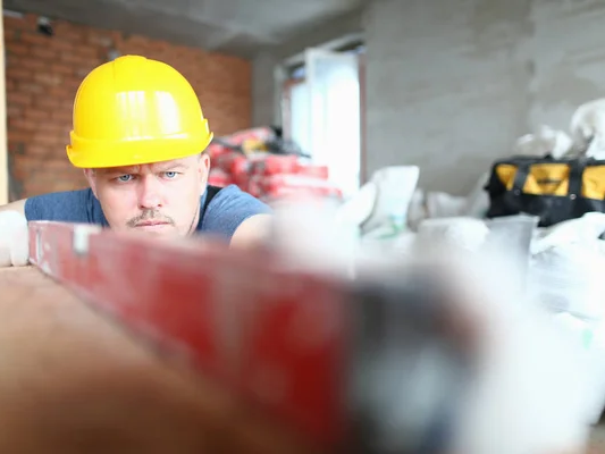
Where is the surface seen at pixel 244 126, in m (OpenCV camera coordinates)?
(-0.75, -1.30, 6.22)

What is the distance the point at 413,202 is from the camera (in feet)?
9.81

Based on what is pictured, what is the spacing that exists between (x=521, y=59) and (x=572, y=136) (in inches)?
49.7

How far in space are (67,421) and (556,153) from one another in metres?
2.56

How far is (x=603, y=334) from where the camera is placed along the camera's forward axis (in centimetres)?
149

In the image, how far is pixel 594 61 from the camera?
2912mm

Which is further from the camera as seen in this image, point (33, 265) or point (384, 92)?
point (384, 92)

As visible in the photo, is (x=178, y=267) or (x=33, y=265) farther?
(x=33, y=265)

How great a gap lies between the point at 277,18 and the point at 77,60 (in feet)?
6.96

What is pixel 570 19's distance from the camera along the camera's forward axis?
3.03 meters

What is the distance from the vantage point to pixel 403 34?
166 inches

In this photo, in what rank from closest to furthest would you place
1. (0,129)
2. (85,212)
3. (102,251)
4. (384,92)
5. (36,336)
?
(36,336) → (102,251) → (85,212) → (0,129) → (384,92)

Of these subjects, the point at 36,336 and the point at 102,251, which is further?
the point at 102,251

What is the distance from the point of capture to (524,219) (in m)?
1.67

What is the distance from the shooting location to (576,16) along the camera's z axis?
3.00m

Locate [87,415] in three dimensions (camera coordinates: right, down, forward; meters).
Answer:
(-0.10, 0.08, 0.22)

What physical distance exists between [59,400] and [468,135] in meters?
3.81

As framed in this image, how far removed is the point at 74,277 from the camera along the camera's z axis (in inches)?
18.5

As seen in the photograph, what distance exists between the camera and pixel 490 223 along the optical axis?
74.3 inches

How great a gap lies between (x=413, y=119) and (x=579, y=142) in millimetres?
1976

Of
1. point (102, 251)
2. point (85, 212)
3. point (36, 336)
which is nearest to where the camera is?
point (36, 336)

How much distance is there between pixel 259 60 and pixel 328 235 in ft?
20.4

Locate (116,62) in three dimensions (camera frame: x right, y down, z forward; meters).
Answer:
(-0.36, -0.31, 0.93)
